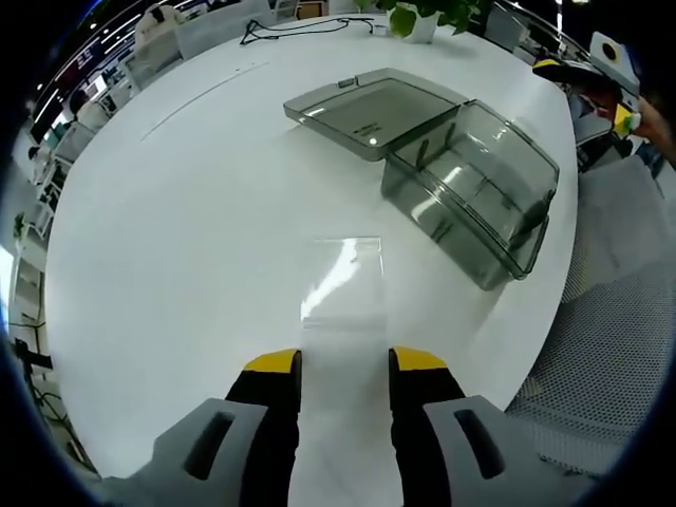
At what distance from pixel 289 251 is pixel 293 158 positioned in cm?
8.9

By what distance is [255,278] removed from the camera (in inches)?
5.56

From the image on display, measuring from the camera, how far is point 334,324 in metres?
0.130

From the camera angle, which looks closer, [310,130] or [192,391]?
[192,391]

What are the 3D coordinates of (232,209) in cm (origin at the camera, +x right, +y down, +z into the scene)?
(-8.9, -3.5, 16.2)

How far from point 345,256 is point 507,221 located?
0.148 metres

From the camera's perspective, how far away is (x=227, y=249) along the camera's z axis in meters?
0.149

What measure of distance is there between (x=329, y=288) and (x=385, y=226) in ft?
0.193

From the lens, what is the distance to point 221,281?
140mm

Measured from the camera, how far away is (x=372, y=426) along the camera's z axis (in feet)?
0.345

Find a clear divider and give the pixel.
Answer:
(344, 279)

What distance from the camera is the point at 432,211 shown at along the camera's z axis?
0.129 meters

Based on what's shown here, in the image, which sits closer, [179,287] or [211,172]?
[179,287]

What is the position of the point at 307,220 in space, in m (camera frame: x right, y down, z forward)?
(-0.025, -0.023, 0.157)

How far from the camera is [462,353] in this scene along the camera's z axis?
12.1 centimetres

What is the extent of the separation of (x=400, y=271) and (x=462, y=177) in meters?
0.111

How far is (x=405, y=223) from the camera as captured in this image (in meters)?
0.156

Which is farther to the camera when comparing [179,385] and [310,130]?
[310,130]
